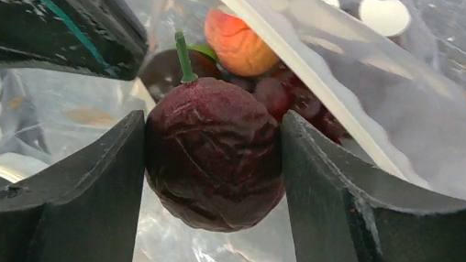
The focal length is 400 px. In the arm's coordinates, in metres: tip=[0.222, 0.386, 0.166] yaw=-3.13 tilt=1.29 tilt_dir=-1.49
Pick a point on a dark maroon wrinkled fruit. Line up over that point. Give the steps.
Dark maroon wrinkled fruit: at (215, 150)
Spot straight below the gripper: (214, 118)
Error right in the picture ≈ 0.005 m
Error up in the picture ≈ -0.015 m
Picture right, in the arm's axes = (cos(yaw), sin(yaw)) = (cos(-3.13), sin(-3.13)) = (-1.000, -0.012)
Picture up, in the arm's axes = (-sin(yaw), cos(yaw)) = (0.012, -1.000)
Move = error right * picture right + error up * picture up = 0.005 * (-1.000, -0.012) + (-0.015) * (0.012, -1.000) = (-0.005, 0.015) m
Goal = tip + move = (0.222, 0.386) + (-0.005, 0.015) = (0.217, 0.401) m
Length of the move = sqrt((-0.005)^2 + 0.015^2) = 0.016 m
Lined up to begin with (within 0.02 m)? 0.016 < 0.02, so yes
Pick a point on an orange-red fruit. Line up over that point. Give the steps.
Orange-red fruit: at (235, 43)
Spot straight below the gripper: (214, 118)
Error right in the picture ≈ -0.013 m, after correcting for the viewing angle (in raw pixels, the point is right of the landing spot)
Error up in the picture ≈ 0.083 m
Picture right, in the arm's axes = (cos(yaw), sin(yaw)) = (cos(-3.13), sin(-3.13)) = (-1.000, -0.012)
Picture up, in the arm's axes = (-sin(yaw), cos(yaw)) = (0.012, -1.000)
Move = error right * picture right + error up * picture up = -0.013 * (-1.000, -0.012) + 0.083 * (0.012, -1.000) = (0.014, -0.083) m
Goal = tip + move = (0.222, 0.386) + (0.014, -0.083) = (0.236, 0.303) m
Length of the move = sqrt(0.014^2 + (-0.083)^2) = 0.084 m
Lined up to begin with (within 0.02 m)? 0.084 >= 0.02, so no
